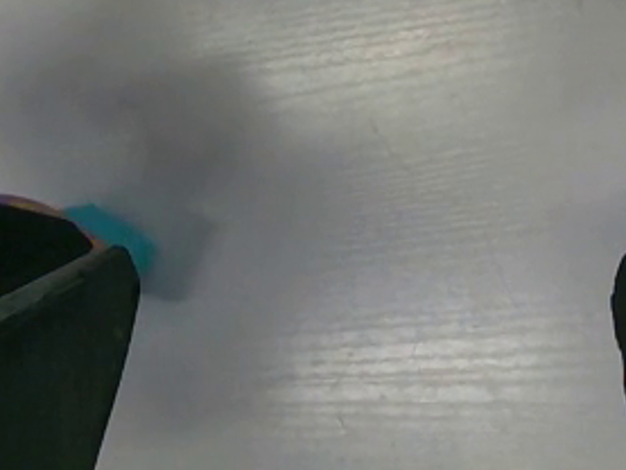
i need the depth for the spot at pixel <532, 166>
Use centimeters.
The spot at pixel <532, 166> sits about 27.3 centimetres away.
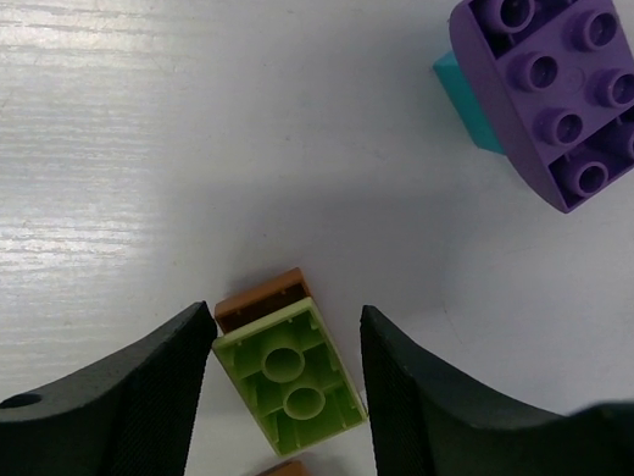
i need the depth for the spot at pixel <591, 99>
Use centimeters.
The spot at pixel <591, 99> sits about 12.1 centimetres away.
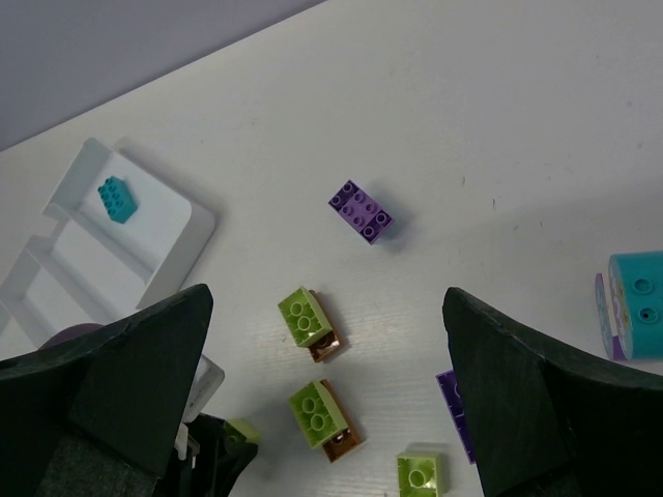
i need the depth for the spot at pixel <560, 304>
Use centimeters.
The spot at pixel <560, 304> sits about 32.2 centimetres away.
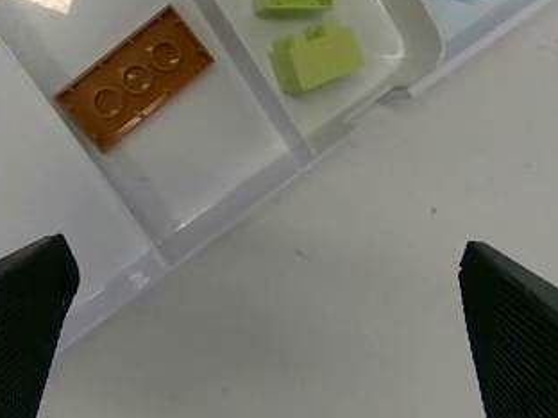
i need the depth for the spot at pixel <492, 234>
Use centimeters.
The spot at pixel <492, 234> sits about 38.8 centimetres away.
